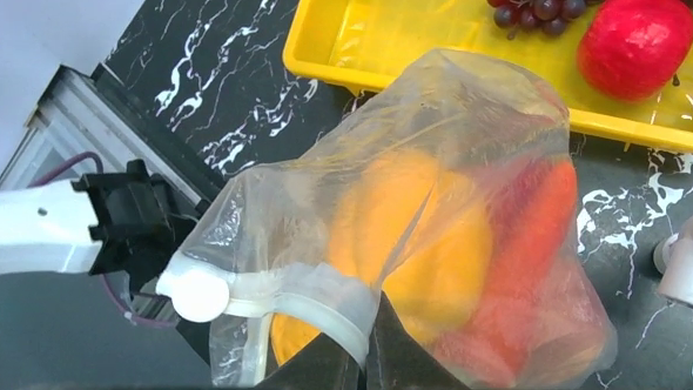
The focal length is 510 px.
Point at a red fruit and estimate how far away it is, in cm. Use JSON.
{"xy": [638, 39], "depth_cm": 35.7}
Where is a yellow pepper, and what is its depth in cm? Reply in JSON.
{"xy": [434, 236], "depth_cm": 16.5}
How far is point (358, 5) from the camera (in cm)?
52.4
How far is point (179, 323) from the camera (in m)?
0.551
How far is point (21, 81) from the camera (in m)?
0.635
